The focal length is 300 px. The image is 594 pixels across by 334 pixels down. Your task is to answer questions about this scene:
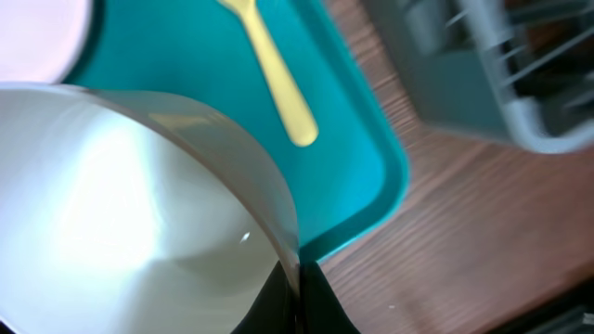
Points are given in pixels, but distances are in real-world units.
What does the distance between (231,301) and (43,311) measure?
0.219 ft

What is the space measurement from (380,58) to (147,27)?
0.170 metres

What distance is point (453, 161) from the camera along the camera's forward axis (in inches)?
10.32

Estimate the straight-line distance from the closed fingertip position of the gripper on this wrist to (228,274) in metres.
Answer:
0.041

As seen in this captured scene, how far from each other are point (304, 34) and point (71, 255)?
189 millimetres

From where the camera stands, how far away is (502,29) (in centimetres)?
13.3

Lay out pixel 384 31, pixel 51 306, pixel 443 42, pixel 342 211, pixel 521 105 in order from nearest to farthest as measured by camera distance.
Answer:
1. pixel 51 306
2. pixel 521 105
3. pixel 443 42
4. pixel 384 31
5. pixel 342 211

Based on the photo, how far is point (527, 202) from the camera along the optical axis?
0.922ft

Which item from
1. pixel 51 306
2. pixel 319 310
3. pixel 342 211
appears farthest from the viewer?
pixel 342 211

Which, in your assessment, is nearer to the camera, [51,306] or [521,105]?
[51,306]

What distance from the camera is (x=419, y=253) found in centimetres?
28.7

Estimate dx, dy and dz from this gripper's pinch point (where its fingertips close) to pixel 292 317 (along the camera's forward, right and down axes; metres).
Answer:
(-0.025, 0.000, 0.002)

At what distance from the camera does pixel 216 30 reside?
0.696 ft

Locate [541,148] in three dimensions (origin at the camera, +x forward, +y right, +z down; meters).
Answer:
(0.152, 0.124, -0.010)

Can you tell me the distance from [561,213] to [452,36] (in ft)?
0.800

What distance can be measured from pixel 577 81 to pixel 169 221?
252 millimetres

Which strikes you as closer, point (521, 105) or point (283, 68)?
point (521, 105)

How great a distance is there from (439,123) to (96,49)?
0.818 ft

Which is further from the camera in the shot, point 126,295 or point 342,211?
point 342,211

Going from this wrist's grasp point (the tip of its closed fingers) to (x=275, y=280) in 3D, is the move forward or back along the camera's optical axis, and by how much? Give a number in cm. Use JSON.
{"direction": "back", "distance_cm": 1.9}

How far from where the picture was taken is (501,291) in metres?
0.309

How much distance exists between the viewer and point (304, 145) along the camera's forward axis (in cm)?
23.4

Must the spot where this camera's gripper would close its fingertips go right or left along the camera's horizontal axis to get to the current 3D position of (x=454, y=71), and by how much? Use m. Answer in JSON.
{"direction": "right", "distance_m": 0.088}

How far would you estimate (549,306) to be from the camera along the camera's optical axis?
0.316 meters

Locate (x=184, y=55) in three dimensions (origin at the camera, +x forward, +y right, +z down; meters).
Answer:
(0.215, -0.082, -0.081)

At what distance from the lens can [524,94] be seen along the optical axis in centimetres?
21.3

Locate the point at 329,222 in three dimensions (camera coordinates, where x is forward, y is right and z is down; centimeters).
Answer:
(26.6, 2.7, 4.8)
